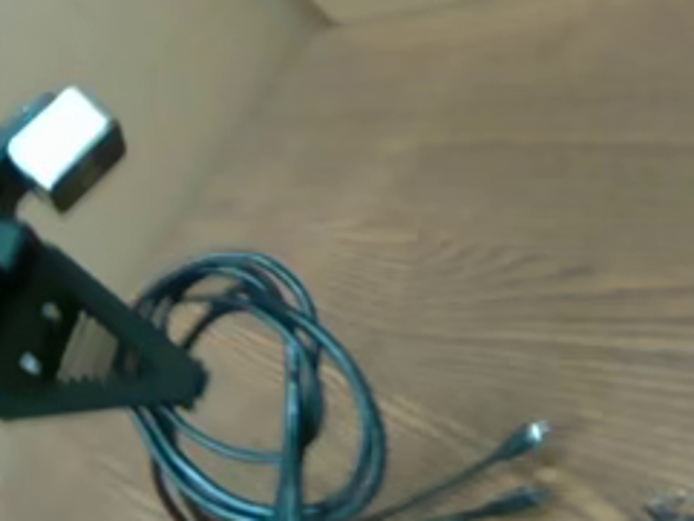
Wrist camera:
**Question:** What's nearer the camera in this picture, pixel x=611, y=395 or pixel x=226, y=61?
**Answer:** Pixel x=611, y=395.

**Question:** What's nearer the camera in this picture, pixel x=479, y=341 or pixel x=211, y=390?
**Answer:** Pixel x=479, y=341.

**Question:** What's nearer the camera in this picture, pixel x=191, y=369 or pixel x=263, y=15?
**Answer:** Pixel x=191, y=369.

**Question:** Are the camera and pixel x=70, y=309 separated by more than 0.7 m?
**Answer:** No.

